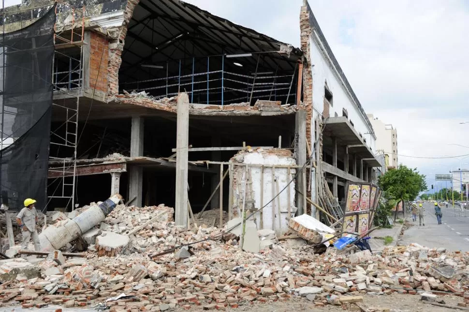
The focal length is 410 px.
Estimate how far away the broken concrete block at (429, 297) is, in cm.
722.3
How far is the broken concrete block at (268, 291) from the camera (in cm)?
767.2
